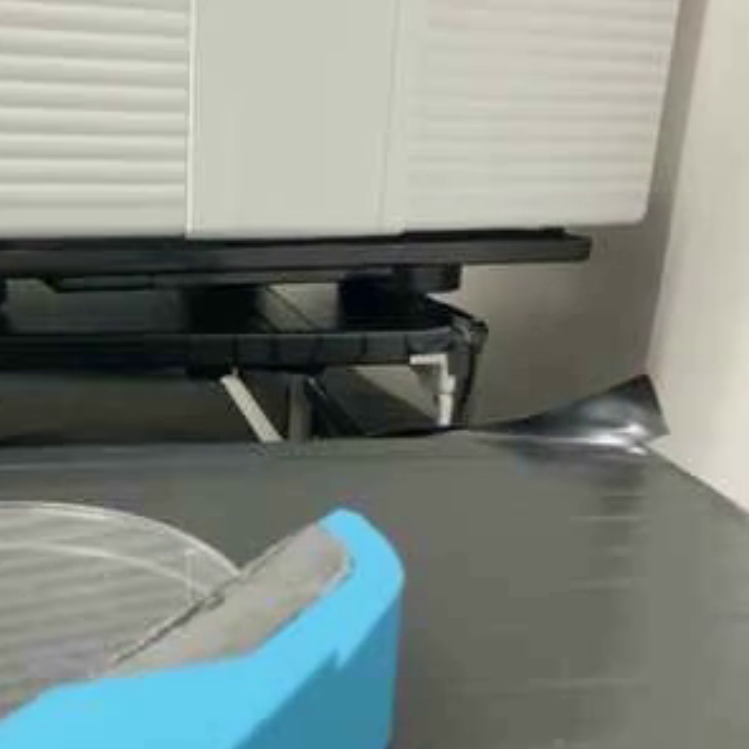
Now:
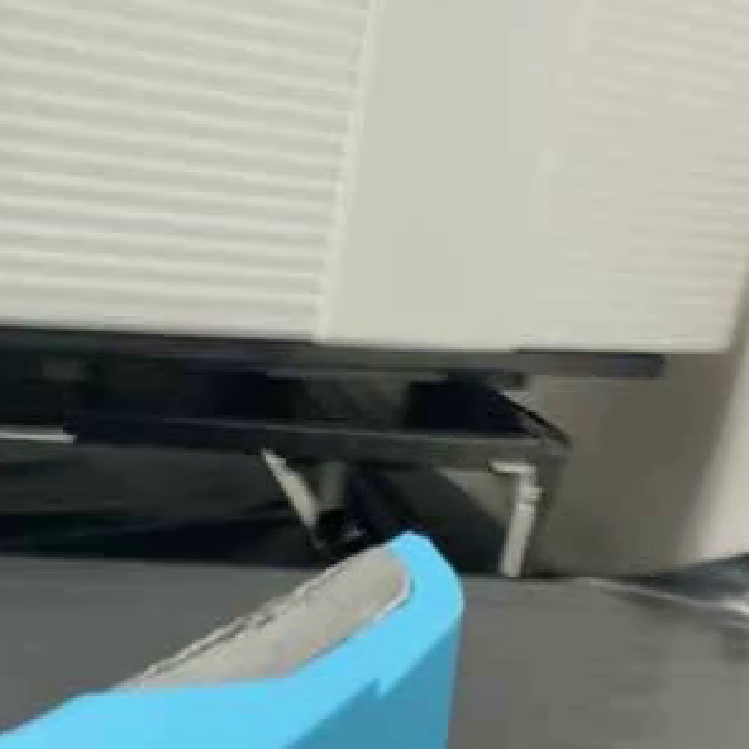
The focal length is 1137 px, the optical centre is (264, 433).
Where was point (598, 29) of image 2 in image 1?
out of view
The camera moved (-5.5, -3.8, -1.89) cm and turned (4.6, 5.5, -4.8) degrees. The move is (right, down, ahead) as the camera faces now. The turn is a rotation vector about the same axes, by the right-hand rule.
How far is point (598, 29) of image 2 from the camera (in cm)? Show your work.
Match in image 1: out of view, so can't triangulate
Estimated depth ≈ 36.7 cm
